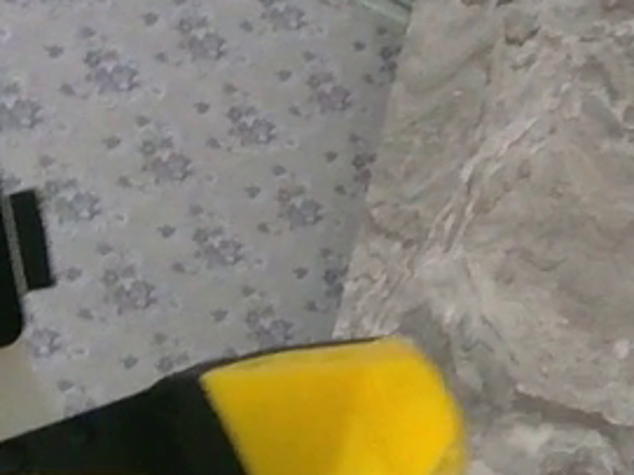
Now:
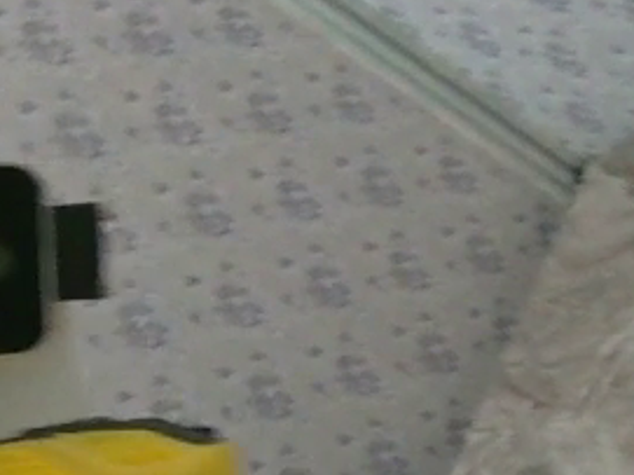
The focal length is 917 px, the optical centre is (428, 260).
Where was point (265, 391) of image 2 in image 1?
[122, 284]
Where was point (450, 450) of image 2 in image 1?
[331, 303]
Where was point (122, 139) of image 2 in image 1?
out of view
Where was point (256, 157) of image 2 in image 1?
[50, 32]
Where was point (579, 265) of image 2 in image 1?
[426, 88]
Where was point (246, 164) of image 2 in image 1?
[41, 41]
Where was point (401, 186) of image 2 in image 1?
[223, 34]
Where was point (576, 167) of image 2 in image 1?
out of view
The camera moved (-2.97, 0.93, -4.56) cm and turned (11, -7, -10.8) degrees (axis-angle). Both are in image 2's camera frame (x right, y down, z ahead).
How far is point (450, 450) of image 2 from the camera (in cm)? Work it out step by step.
Same point in image 1: (331, 303)
Lens distortion: small
Without the rotation = (331, 303) rotated by (-11, 7, 10.8) degrees = (419, 473)
Parallax in x = 419 - 450 = -31 px
Pixels from centre = 419 - 428 = -9 px
Depth = (focal length * move right - pixels from centre * move ahead) / parallax = (917 * (-2.97) - (-9) * (-4.56)) / (-31) = (-2723.49 - 41.04) / (-31) = -2764.53 / (-31) = 89.2 cm
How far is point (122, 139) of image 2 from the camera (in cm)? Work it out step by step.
Same point in image 1: out of view, so can't triangulate
Estimated depth: about 80.9 cm
